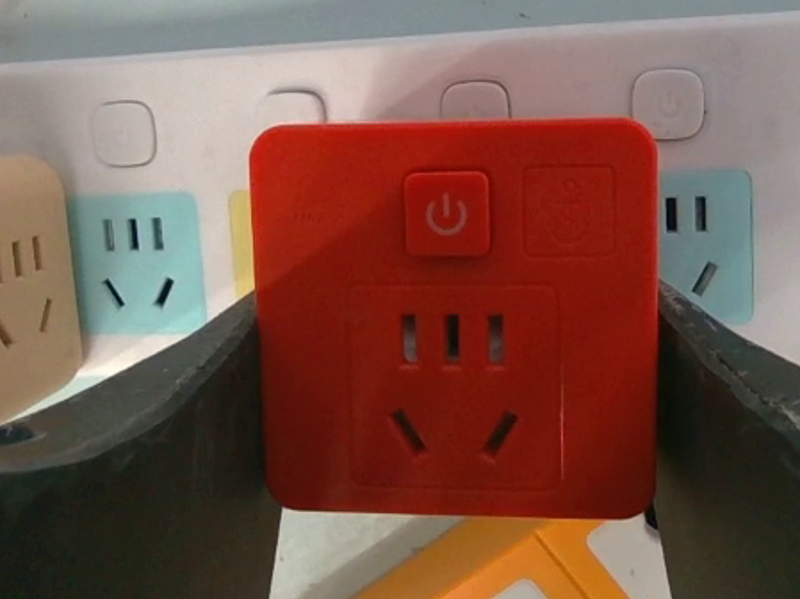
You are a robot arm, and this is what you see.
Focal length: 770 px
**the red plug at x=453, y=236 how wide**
Probably around 58 millimetres.

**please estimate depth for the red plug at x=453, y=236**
Approximately 105 millimetres.

